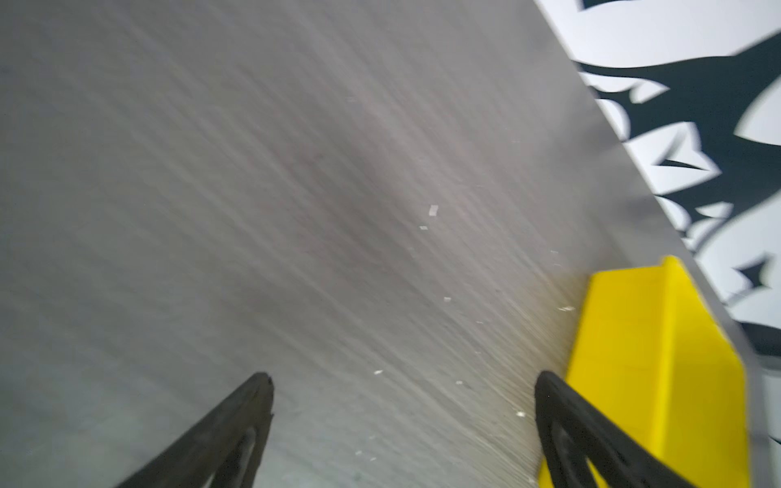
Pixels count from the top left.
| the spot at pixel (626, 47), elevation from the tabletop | 5 cm |
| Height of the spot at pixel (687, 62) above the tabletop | 10 cm |
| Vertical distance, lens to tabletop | 17 cm |
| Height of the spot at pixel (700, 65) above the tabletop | 11 cm |
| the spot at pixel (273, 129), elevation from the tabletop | 0 cm |
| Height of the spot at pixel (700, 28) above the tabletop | 12 cm |
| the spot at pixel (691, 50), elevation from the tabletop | 10 cm |
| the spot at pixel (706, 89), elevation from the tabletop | 10 cm |
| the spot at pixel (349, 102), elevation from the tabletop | 0 cm |
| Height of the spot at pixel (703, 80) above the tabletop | 10 cm |
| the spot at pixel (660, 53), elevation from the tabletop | 8 cm |
